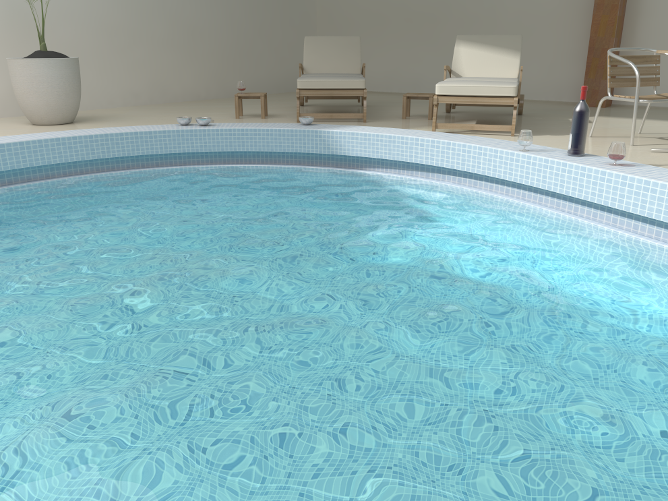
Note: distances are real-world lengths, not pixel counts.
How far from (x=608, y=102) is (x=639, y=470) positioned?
713 centimetres

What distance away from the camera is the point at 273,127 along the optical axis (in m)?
5.24

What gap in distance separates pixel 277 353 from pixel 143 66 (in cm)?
682

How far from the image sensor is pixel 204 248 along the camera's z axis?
3.17m

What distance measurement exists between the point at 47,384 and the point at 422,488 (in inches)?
48.1

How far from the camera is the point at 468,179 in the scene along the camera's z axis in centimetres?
454

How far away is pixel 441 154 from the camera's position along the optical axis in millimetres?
4561

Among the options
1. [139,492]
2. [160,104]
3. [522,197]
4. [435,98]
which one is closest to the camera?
[139,492]

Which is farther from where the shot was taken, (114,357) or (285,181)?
(285,181)

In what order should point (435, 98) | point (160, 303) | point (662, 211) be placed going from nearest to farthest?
1. point (160, 303)
2. point (662, 211)
3. point (435, 98)

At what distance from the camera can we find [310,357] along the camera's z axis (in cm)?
207

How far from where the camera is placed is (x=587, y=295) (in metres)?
2.58

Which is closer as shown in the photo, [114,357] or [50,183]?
[114,357]

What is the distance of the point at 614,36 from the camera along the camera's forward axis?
730 cm

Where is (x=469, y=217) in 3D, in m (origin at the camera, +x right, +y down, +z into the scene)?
(0.85, -0.21, 3.73)

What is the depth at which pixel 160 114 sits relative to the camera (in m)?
6.88

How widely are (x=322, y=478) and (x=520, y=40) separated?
608cm

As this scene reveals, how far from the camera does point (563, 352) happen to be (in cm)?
210

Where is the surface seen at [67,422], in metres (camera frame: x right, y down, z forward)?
(-0.76, 0.49, 1.71)

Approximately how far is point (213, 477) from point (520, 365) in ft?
3.54

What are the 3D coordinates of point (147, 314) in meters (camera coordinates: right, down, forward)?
(-0.75, 0.26, 2.39)

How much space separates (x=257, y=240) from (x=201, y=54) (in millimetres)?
6124

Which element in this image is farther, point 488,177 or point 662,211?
point 488,177
